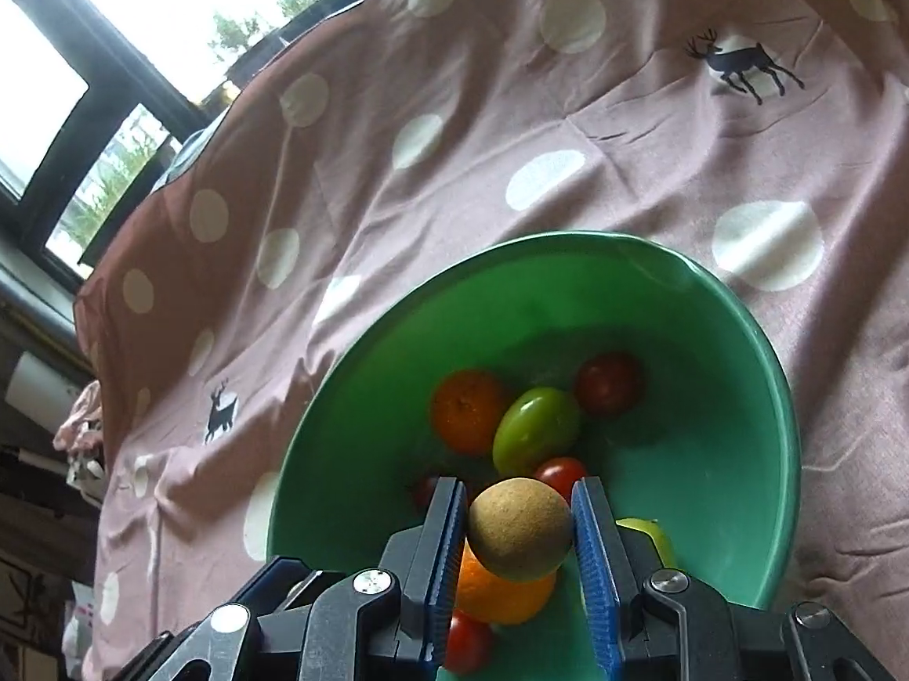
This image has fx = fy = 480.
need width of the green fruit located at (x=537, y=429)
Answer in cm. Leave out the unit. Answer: 2.9
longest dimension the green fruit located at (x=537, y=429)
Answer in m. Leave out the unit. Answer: 0.044
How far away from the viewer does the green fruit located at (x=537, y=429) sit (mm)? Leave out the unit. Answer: 206
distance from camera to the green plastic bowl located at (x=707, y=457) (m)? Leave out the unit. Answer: 0.181
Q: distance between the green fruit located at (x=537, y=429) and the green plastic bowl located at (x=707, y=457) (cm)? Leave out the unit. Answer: 7.3
